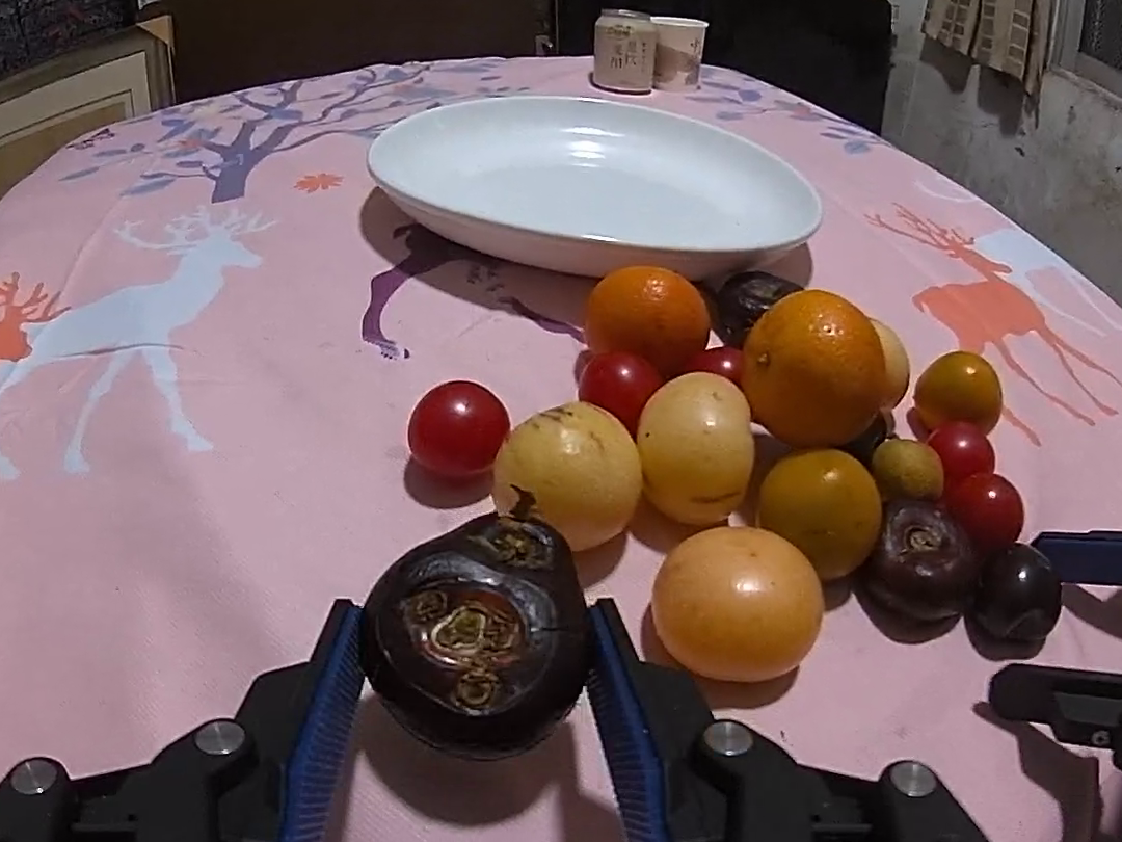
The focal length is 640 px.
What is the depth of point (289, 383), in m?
0.235
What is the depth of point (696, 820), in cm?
6.4
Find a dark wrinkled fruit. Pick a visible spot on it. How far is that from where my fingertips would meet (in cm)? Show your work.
Where the fingertips would meet: pixel (470, 627), depth: about 13.1 cm
Dark wrinkled fruit: pixel (478, 631), depth: about 10.8 cm
Forward = object depth - fingertip depth = 10.8 - 13.1 = -2.3 cm
Right of the fingertips: about 0.1 cm
Down from the fingertips: about -0.5 cm
Straight-line distance = sqrt(forward^2 + right^2 + down^2) = sqrt((-2.3)^2 + 0.1^2 + (-0.5)^2) = 2.4 cm
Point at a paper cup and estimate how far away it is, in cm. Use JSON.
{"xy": [679, 41], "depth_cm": 55.4}
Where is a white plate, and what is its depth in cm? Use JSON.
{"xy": [546, 181], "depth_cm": 36.2}
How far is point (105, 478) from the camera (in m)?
0.196
